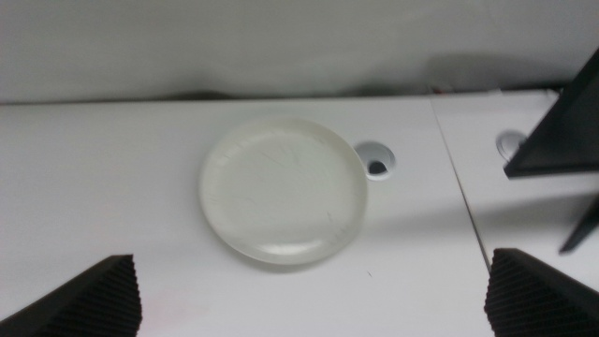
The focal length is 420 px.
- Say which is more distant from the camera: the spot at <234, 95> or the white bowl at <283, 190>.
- The spot at <234, 95>.
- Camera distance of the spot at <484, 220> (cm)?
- 48.4 cm.
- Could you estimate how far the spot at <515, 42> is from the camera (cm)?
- 58.3 cm.
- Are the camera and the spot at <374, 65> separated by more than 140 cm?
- Nope.
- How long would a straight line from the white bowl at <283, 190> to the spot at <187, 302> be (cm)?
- 15.3 cm.
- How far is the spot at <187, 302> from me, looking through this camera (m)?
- 0.405 m.
